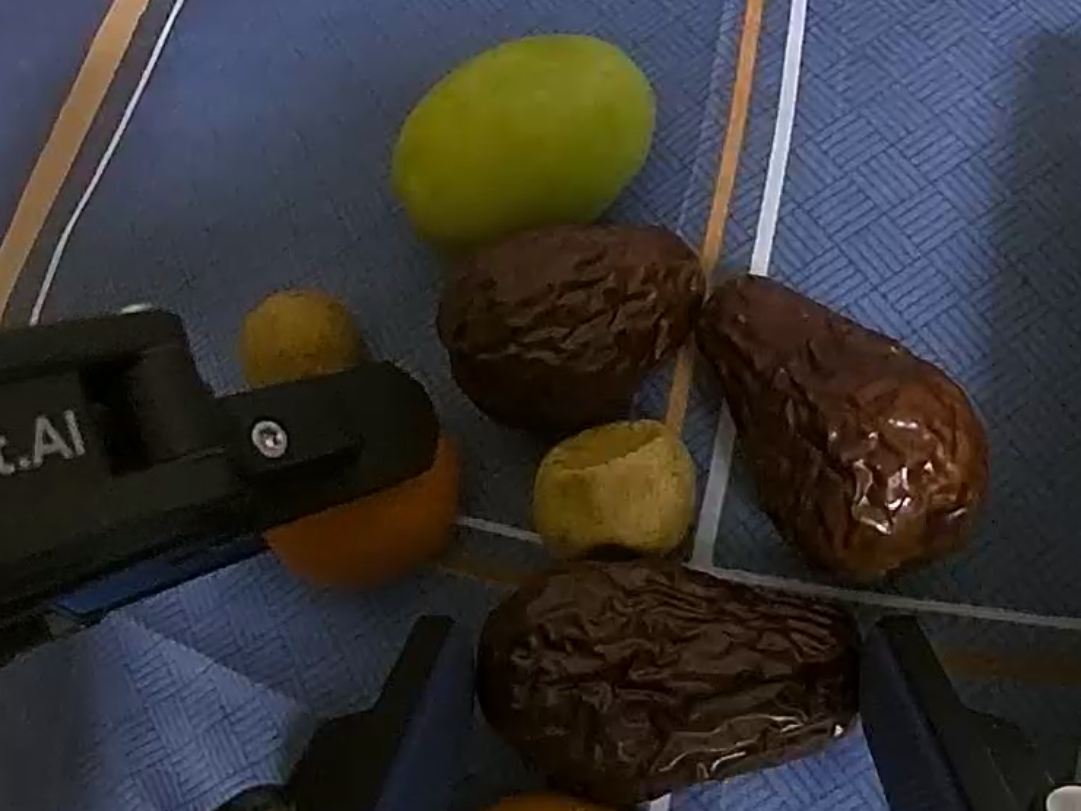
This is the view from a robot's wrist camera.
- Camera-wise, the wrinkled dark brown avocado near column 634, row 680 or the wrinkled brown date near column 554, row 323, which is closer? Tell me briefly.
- The wrinkled dark brown avocado is closest.
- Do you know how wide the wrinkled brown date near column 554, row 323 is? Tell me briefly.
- Close to 0.042 m.
